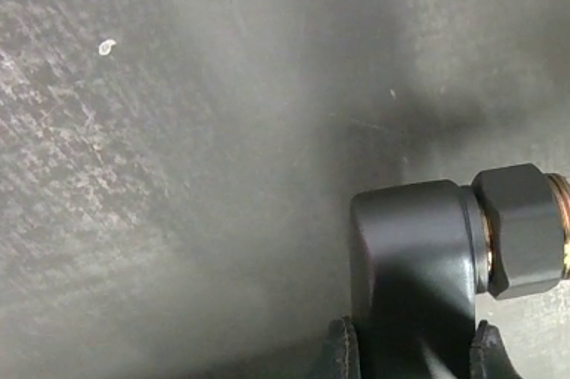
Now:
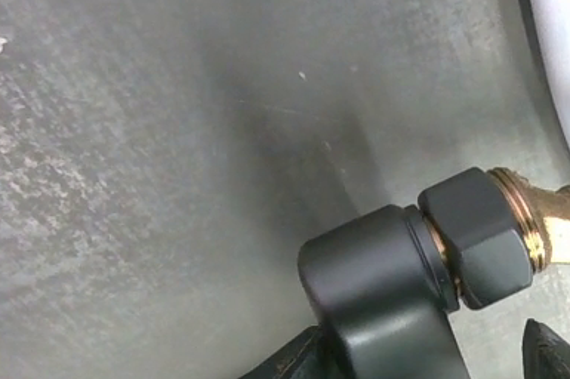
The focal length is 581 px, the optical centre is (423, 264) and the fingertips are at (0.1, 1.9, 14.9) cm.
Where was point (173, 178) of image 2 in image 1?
[254, 183]
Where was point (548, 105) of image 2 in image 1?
out of view
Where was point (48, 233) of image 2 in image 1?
[126, 228]
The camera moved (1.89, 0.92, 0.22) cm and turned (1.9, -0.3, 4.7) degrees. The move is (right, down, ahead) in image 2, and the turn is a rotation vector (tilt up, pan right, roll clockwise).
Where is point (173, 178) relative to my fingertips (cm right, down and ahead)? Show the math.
Match in image 1: (254, 183)
Lens distortion: small
Without the rotation = (254, 183) rotated by (-1.9, 0.3, -4.7) degrees = (253, 217)
Shift in x = 253 − 173 = 80 px
Pixels from centre = 253 − 423 = -170 px
Depth = (focal length × move right − pixels from centre × move ahead) ÷ shift = (581 × 1.89 − (-170) × 0.22) ÷ 80 = (1098.09 − (-37.4)) ÷ 80 = 1135.49 ÷ 80 = 14.2 cm
Right of the camera = (x − centre x) × depth ÷ focal length = (173 − 423) × 14.2 ÷ 581 = -6.1 cm
Down from the camera = (y − centre y) × depth ÷ focal length = (178 − 264) × 14.2 ÷ 581 = -2.1 cm
From the fingertips = (right, down, depth) − fingertips = (-6.1, -2.1, 14.2) − (0.1, 1.9, 14.9) = (-6.2, -4.0, -0.7) cm
Between the fingers? no
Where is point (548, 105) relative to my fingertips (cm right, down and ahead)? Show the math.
Match in image 1: out of view, so can't triangulate
Depth ≈ 16.2 cm
Right of the camera = (x − centre x) × depth ÷ focal length = (548 − 423) × 16.2 ÷ 581 = 3.5 cm
Down from the camera = (y − centre y) × depth ÷ focal length = (105 − 264) × 16.2 ÷ 581 = -4.4 cm
From the fingertips = (right, down, depth) − fingertips = (3.5, -4.4, 16.2) − (0.1, 1.9, 14.9) = (3.4, -6.3, 1.3) cm
Between the fingers? no
